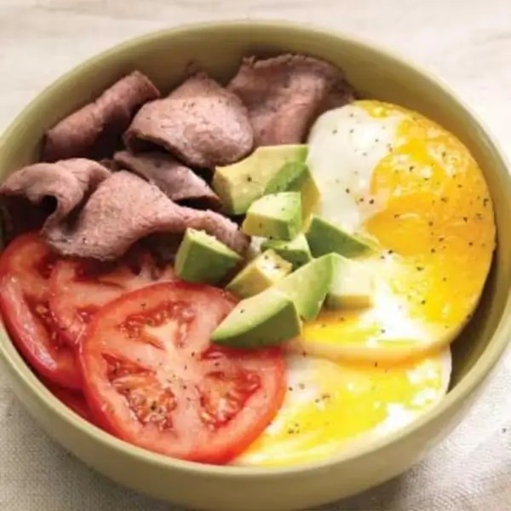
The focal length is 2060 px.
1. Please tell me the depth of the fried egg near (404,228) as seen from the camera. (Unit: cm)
about 69.9 cm
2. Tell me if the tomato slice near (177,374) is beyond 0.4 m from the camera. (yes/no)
yes
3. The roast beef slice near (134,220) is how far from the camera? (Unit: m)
about 0.683 m
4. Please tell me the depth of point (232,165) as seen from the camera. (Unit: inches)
about 28.1 in
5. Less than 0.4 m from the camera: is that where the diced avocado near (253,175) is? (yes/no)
no
